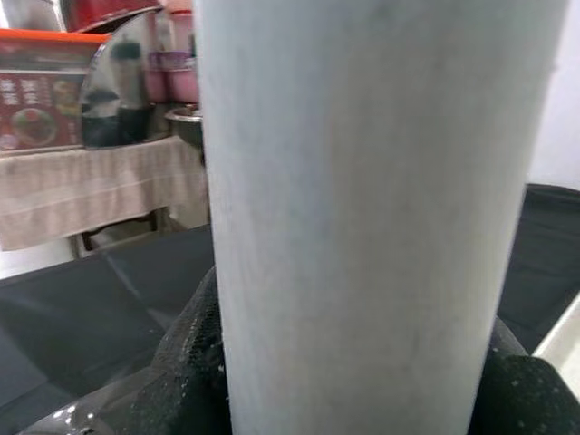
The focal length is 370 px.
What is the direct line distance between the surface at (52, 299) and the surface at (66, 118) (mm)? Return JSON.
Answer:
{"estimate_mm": 517}
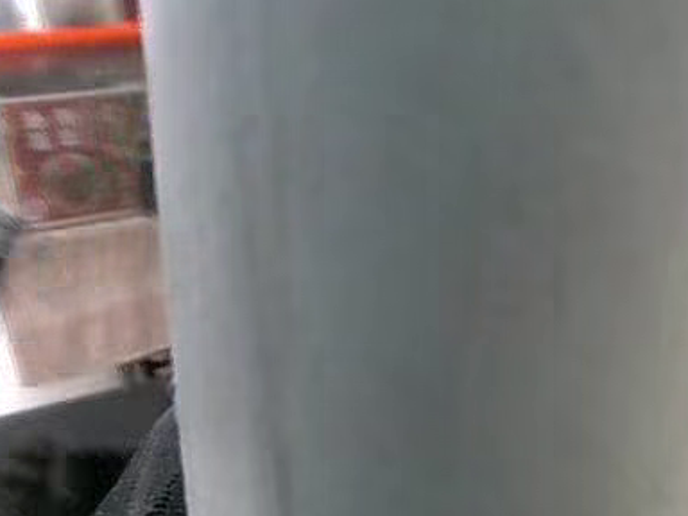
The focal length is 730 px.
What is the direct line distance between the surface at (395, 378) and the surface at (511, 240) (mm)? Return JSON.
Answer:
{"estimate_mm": 12}
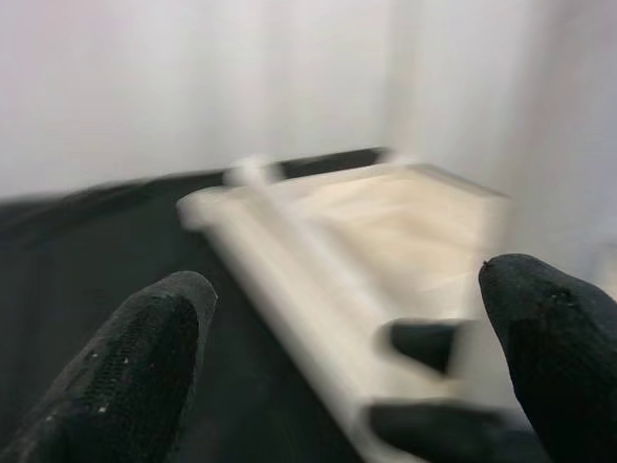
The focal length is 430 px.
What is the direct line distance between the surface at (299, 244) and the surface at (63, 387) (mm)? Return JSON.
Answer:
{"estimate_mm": 385}
